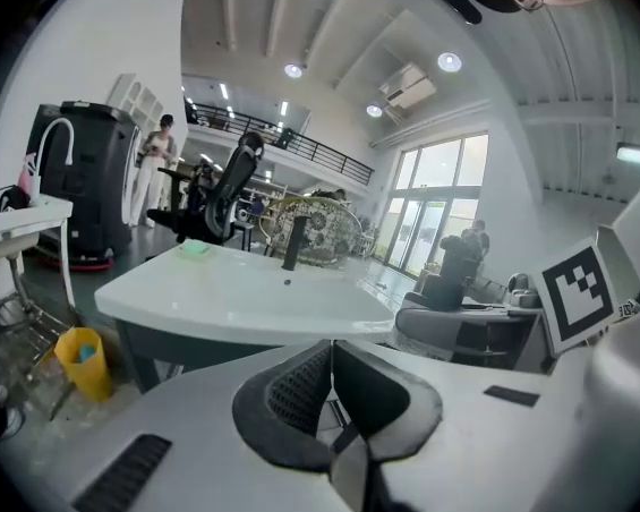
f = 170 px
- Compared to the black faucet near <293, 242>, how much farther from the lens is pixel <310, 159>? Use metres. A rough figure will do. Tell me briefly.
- Looks like 5.0 meters.
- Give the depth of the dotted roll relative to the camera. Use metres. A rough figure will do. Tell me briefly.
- I don't see any dotted roll in this image.
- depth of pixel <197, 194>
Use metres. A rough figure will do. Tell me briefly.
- Approximately 1.0 meters.
